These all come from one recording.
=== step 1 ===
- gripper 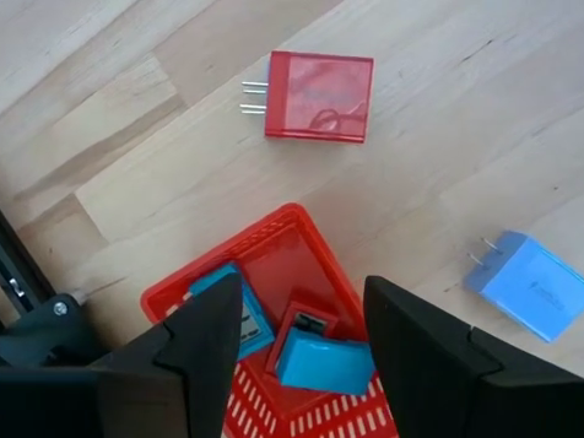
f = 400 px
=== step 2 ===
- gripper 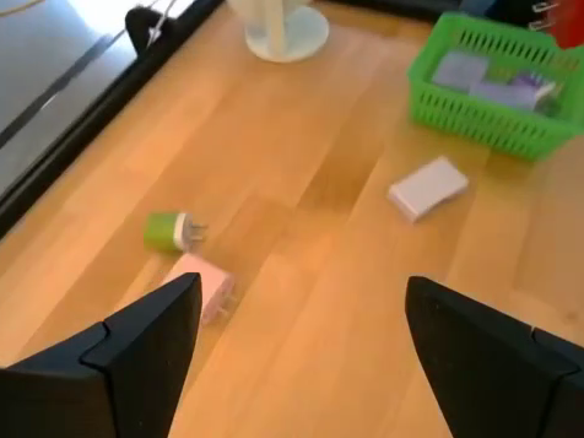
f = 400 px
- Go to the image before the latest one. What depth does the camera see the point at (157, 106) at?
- 27 cm
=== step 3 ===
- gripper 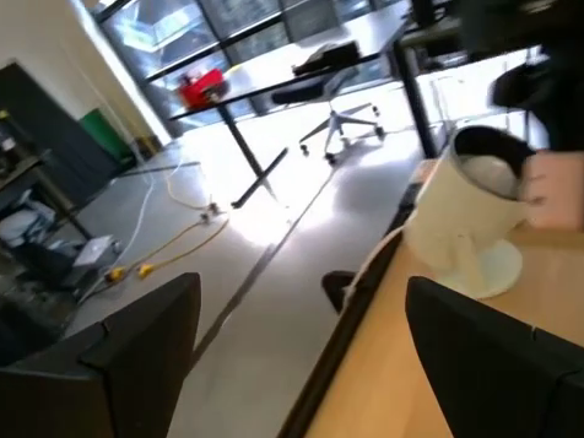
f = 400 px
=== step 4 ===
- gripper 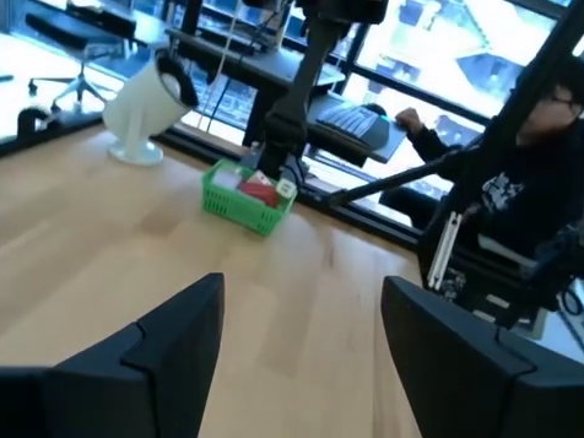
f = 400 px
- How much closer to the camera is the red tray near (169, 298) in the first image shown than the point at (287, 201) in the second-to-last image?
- 248 cm
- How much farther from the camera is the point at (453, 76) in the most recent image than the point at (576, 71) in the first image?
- 303 cm
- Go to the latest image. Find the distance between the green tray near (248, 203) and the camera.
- 65 cm
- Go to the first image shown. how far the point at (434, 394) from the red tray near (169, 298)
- 21 cm
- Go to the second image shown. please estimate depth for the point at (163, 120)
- 44 cm
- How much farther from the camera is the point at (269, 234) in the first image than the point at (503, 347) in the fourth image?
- 20 cm
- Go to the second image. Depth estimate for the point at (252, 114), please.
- 43 cm
